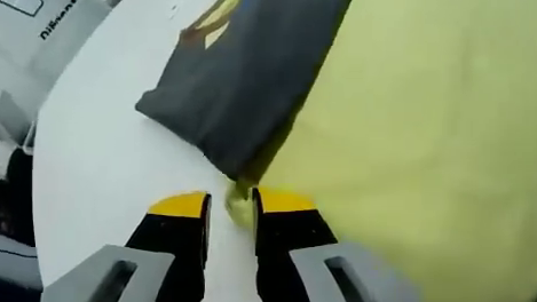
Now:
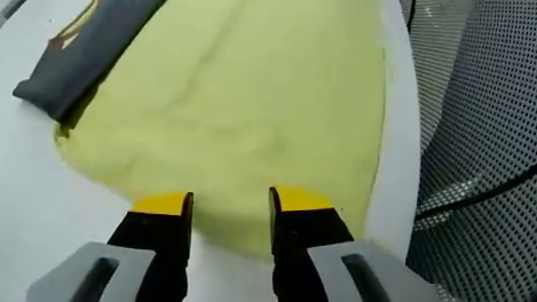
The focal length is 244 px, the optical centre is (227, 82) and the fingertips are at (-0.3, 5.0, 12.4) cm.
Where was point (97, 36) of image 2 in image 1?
[265, 31]
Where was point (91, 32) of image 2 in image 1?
[250, 25]
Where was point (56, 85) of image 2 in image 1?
[213, 108]
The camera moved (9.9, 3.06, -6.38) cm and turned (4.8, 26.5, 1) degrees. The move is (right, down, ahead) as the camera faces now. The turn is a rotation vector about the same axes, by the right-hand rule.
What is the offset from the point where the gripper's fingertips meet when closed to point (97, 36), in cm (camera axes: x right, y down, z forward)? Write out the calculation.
Match in image 1: (265, 31)
Lens distortion: too large to triangulate
Estimated depth ≈ 27.2 cm
Right of the camera ≈ -16.4 cm
Down from the camera ≈ -5.9 cm
Offset = (right, down, depth) - fingertips = (-16.4, -5.9, 27.2) - (-0.3, 5.0, 12.4) = (-16.1, -10.9, 14.8) cm
Between the fingers? no
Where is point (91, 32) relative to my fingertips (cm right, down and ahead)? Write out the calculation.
Match in image 1: (250, 25)
Lens distortion: too large to triangulate
Estimated depth ≈ 28.5 cm
Right of the camera ≈ -18.4 cm
Down from the camera ≈ -6.7 cm
Offset = (right, down, depth) - fingertips = (-18.4, -6.7, 28.5) - (-0.3, 5.0, 12.4) = (-18.1, -11.7, 16.1) cm
Between the fingers? no
